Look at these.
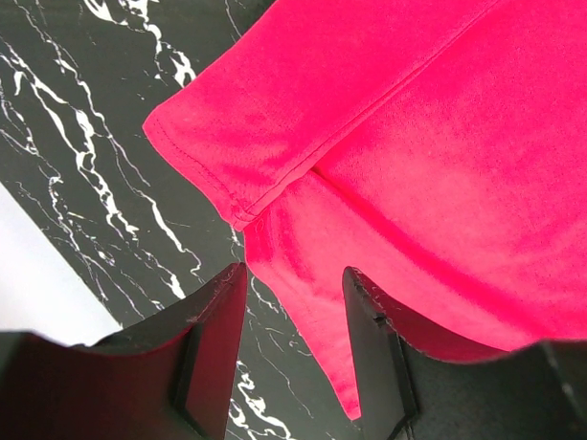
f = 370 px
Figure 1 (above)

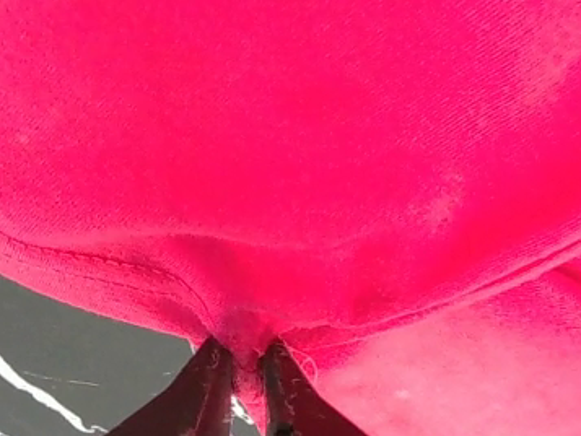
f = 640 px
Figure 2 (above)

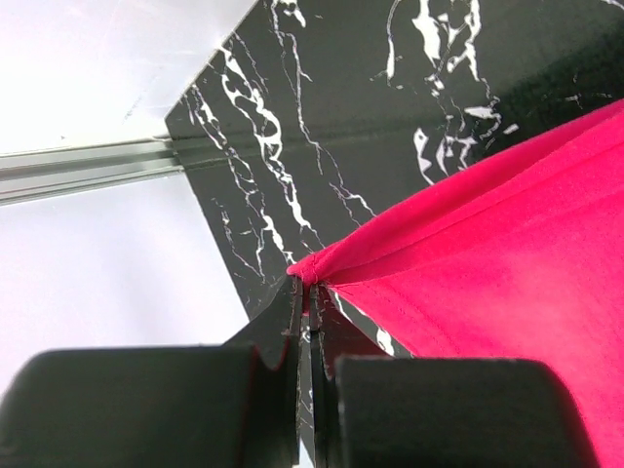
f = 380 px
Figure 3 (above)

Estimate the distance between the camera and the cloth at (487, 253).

~17.9 cm

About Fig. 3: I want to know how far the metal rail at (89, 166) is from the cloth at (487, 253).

~32.9 cm

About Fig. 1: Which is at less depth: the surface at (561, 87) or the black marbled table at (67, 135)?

The surface at (561, 87)

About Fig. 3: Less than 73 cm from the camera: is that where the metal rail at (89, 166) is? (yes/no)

Yes

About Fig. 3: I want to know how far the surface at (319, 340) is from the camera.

~8.5 cm

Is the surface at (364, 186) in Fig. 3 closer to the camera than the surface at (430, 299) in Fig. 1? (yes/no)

Yes

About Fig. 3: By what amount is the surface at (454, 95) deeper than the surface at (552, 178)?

~3.8 cm

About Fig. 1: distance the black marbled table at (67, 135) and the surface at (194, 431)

~30.7 cm

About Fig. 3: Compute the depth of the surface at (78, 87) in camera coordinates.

~25.2 cm

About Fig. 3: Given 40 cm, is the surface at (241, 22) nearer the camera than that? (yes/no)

Yes

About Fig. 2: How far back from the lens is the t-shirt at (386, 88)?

~10.0 cm

